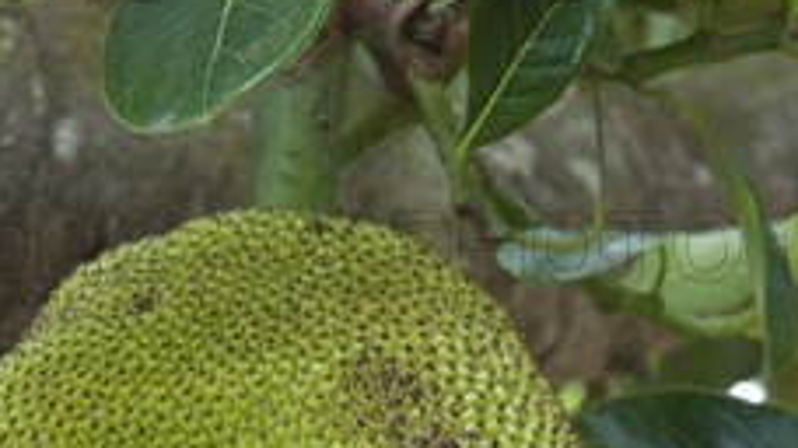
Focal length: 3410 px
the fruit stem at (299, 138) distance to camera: 4 ft
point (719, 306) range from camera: 4 ft
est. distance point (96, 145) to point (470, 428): 1 ft
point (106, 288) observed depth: 4 ft
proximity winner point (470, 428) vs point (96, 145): point (470, 428)
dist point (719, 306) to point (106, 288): 1 ft
